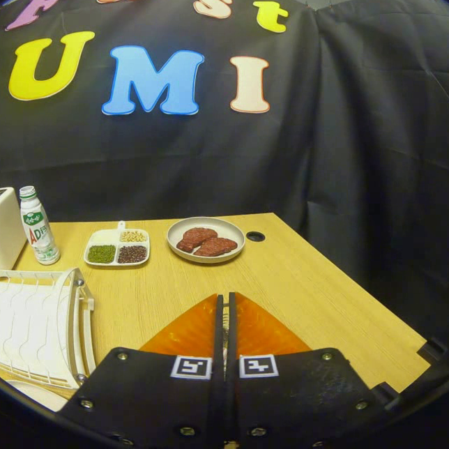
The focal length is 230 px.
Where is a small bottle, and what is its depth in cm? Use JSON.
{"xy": [36, 224], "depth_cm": 33.5}
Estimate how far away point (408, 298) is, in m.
0.636
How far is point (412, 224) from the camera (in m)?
0.644
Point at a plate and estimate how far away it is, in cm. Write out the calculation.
Location: (228, 231)
Endpoints: (167, 240), (245, 240)
Apparent span = 245 − 167 = 78 px
Real span ≈ 20.5 cm
Depth = focal length × real span ÷ apparent span = 230 × 20.5 ÷ 78 = 60.4 cm
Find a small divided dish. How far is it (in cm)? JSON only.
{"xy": [126, 237], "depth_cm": 54.6}
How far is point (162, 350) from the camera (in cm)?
7.6
